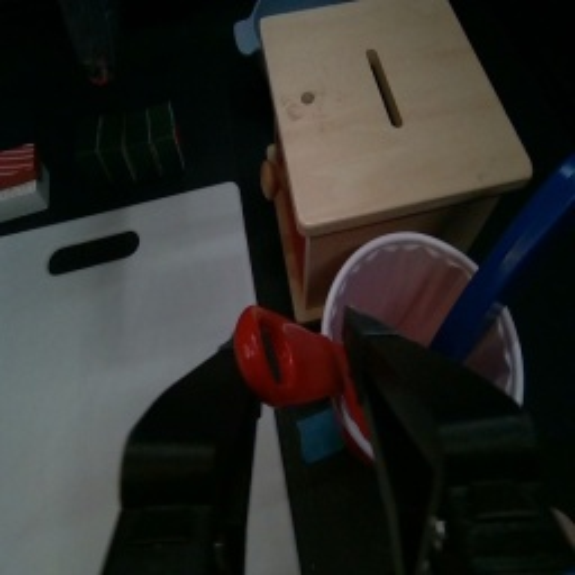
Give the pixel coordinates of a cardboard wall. not in the image
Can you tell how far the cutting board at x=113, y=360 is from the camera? 11.2in
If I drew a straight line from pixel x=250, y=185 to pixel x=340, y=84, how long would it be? 5.7in
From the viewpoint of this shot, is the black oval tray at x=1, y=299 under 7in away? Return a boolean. no black oval tray visible
